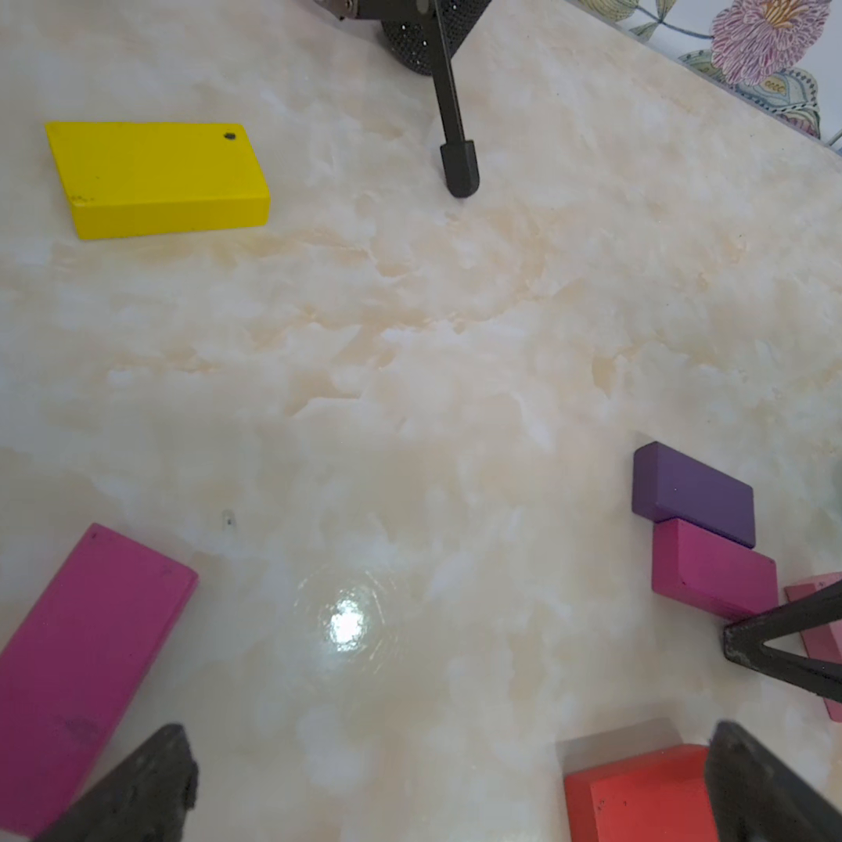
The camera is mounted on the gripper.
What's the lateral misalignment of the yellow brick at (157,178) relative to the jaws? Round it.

4 in to the left

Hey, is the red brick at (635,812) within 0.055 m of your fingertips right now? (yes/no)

no

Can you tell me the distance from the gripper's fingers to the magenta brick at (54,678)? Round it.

approximately 4 in

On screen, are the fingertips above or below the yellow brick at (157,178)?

below

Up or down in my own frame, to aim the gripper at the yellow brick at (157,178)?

up

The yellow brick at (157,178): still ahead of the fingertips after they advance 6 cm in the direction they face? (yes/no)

yes

